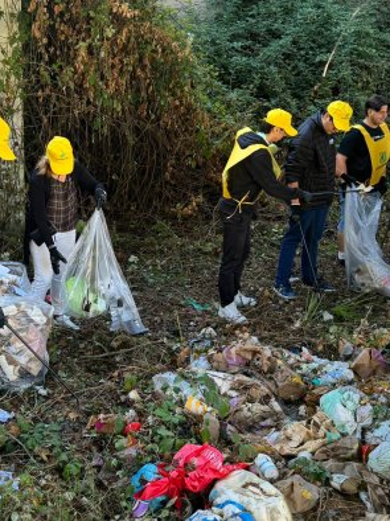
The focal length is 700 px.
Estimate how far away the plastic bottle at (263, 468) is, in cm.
328.1
